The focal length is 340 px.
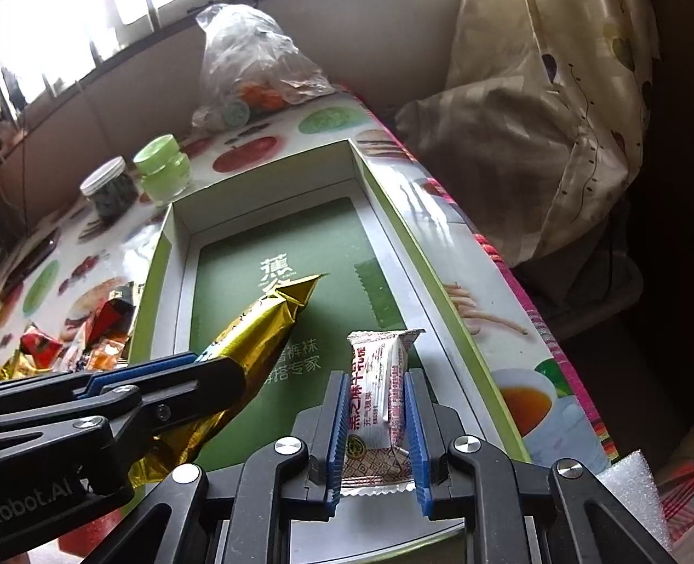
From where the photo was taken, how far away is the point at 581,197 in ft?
1.26

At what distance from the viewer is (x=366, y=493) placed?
0.330 ft

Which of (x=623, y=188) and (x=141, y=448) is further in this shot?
(x=623, y=188)

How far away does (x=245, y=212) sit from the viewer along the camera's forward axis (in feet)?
0.83

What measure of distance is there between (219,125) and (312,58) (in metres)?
0.22

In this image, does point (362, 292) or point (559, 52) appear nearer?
point (362, 292)

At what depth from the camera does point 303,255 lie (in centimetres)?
20.8

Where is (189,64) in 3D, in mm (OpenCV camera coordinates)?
(-293, -394, 470)

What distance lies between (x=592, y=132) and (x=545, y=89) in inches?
4.20

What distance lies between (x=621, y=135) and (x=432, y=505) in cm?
52.6

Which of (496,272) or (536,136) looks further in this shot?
(536,136)

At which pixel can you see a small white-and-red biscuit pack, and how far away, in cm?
(382, 386), 11.7 cm

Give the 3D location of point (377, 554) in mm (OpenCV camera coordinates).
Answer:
(9, 98, 92)

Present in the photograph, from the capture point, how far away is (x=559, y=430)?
108mm

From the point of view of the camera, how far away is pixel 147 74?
45.9cm

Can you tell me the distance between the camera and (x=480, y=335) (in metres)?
0.15

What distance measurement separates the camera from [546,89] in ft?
1.29

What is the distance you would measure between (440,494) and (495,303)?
11.6cm
